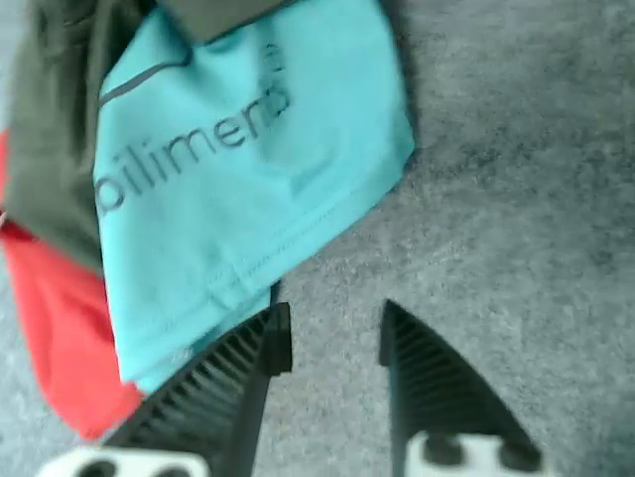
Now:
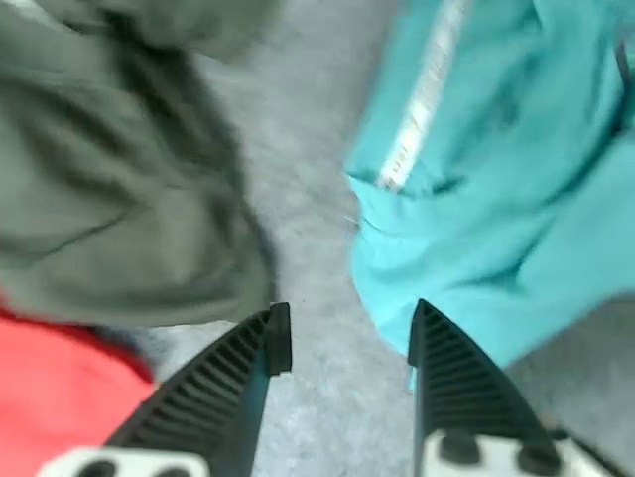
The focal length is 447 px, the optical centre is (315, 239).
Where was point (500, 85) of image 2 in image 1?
out of view
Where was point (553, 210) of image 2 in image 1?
out of view
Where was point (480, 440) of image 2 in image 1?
on the gripper
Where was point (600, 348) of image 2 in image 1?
out of view
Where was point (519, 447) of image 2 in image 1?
on the gripper
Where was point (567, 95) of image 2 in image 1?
out of view
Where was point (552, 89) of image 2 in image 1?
out of view
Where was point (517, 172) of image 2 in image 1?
out of view
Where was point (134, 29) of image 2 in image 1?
out of view
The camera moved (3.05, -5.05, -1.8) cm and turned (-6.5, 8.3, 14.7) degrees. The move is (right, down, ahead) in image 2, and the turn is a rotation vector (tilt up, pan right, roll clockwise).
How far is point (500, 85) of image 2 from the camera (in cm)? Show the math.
Same point in image 1: out of view, so can't triangulate
Estimated depth ≈ 20.1 cm
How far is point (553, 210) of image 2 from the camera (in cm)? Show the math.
Same point in image 1: out of view, so can't triangulate
Estimated depth ≈ 20.9 cm
